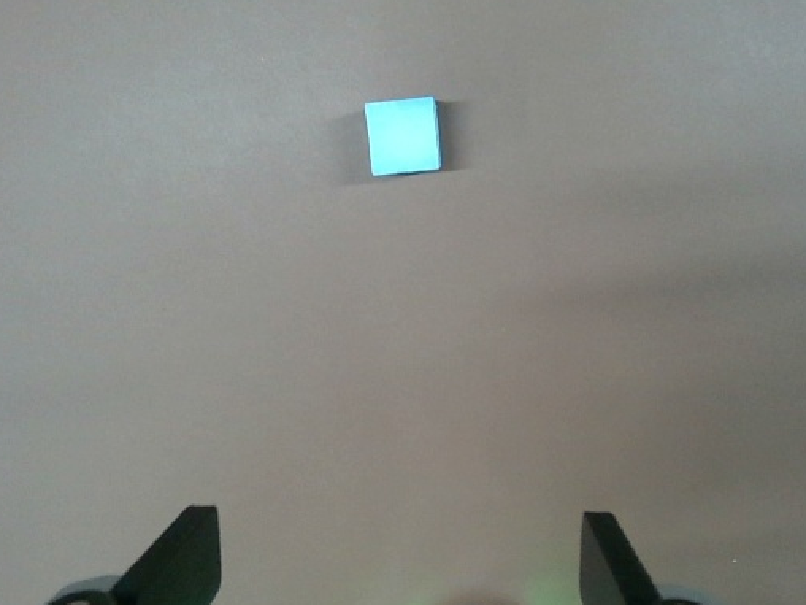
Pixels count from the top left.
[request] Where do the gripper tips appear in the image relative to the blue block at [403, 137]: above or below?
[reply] below
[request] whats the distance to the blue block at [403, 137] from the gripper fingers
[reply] about 42.2cm
